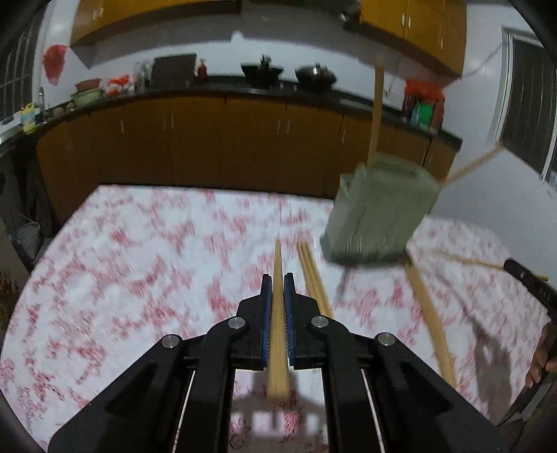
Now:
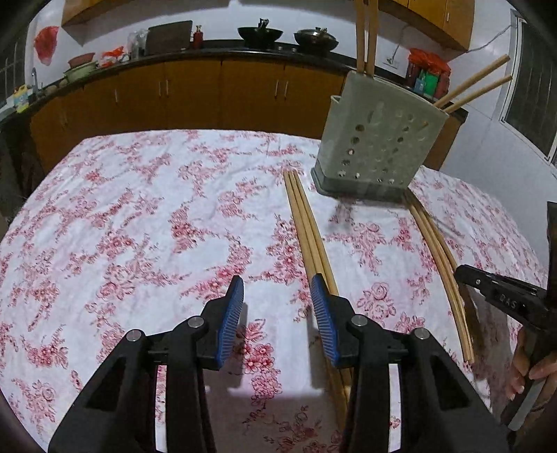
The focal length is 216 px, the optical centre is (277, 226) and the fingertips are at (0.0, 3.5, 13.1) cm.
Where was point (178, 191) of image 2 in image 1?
[207, 263]
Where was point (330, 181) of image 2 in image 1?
[338, 254]
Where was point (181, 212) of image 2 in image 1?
[214, 286]
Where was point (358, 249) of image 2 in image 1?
[359, 313]
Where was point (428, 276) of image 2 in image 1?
[415, 328]
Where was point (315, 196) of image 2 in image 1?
[325, 266]
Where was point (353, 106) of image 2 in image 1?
[359, 199]
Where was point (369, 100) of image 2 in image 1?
[372, 193]
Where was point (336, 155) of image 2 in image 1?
[343, 235]
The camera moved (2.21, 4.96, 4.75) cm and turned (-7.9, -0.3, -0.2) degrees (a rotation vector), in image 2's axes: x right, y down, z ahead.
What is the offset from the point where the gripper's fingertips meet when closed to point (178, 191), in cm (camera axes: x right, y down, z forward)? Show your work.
In image 1: (207, 263)
Lens distortion: too large to triangulate
Depth by eye ~ 21.5 cm
Right of the camera ~ -10.9 cm
Down from the camera ~ -3.8 cm
From the fingertips = (right, down, depth) - fingertips = (-10.9, -3.8, 21.5) - (0.0, 3.5, 13.1) = (-10.9, -7.3, 8.4) cm
Is that point where the fingertips would close? no
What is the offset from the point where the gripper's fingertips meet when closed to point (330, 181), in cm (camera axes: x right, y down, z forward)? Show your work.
In image 1: (338, 254)
Lens distortion: too large to triangulate
Depth by eye ~ 23.7 cm
Right of the camera ~ 6.1 cm
Down from the camera ~ -5.2 cm
From the fingertips = (right, down, depth) - fingertips = (6.1, -5.2, 23.7) - (0.0, 3.5, 13.1) = (6.1, -8.7, 10.6) cm
Is that point where the fingertips would close? no
